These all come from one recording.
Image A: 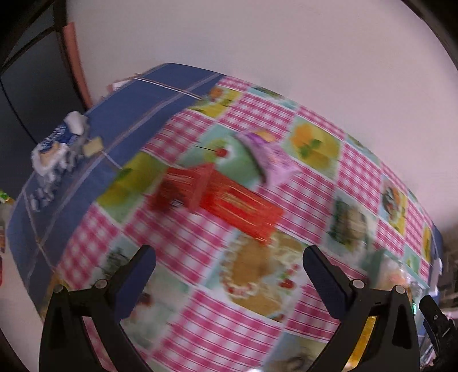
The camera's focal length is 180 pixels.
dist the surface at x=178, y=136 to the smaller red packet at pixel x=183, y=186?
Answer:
around 139 mm
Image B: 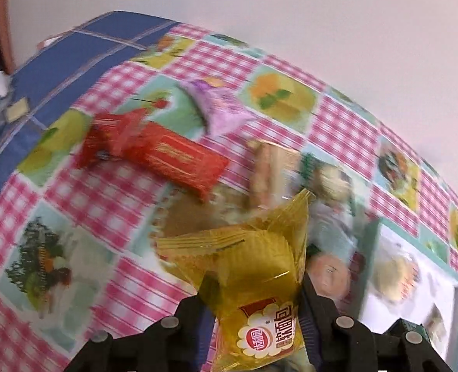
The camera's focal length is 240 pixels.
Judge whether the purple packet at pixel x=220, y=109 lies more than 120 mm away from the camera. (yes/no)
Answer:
yes
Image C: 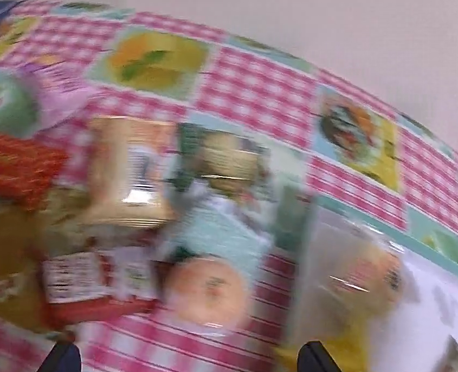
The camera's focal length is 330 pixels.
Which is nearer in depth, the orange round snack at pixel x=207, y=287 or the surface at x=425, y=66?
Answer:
the orange round snack at pixel x=207, y=287
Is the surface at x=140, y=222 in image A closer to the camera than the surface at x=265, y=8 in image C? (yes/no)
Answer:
yes
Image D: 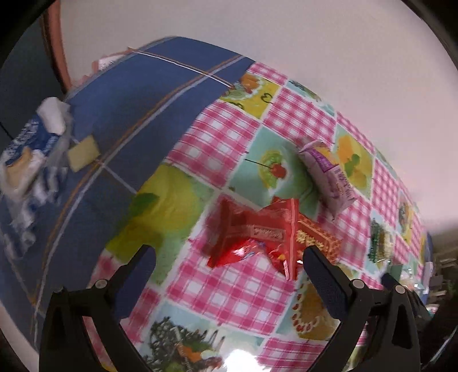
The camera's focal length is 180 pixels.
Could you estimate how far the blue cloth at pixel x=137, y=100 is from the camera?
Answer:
around 201 mm
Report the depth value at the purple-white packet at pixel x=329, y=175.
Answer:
around 191 mm
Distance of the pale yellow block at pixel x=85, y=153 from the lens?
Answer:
around 150 mm
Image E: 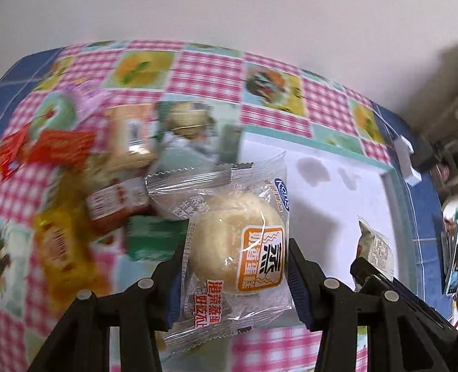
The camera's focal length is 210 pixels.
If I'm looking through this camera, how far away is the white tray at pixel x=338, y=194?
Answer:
around 276 mm
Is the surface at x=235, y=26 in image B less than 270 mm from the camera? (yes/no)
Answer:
no
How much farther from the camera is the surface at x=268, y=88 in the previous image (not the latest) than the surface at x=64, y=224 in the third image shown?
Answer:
49 mm
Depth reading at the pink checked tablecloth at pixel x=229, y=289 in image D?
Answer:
around 154 mm
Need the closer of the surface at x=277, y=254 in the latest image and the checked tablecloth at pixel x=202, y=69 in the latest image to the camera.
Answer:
the surface at x=277, y=254 in the latest image
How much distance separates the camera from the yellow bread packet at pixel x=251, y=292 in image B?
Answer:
around 90 mm
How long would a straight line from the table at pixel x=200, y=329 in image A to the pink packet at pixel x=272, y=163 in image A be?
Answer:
around 234 mm
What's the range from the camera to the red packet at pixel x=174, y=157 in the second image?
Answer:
around 250 mm
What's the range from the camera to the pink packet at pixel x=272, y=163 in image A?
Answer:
around 235 mm
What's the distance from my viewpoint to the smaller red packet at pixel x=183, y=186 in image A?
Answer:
around 180 mm
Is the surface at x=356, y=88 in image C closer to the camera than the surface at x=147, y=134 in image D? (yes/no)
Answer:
no
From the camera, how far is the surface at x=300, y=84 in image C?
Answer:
around 382 mm
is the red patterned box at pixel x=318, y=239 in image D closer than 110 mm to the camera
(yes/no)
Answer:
no
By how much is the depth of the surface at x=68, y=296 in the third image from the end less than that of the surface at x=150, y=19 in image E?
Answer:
151 mm
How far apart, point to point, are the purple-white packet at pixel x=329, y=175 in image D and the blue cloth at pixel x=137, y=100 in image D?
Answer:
around 278 mm
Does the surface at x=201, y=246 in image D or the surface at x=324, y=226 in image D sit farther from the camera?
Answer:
the surface at x=324, y=226 in image D
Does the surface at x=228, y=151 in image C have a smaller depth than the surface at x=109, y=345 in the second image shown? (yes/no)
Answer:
no
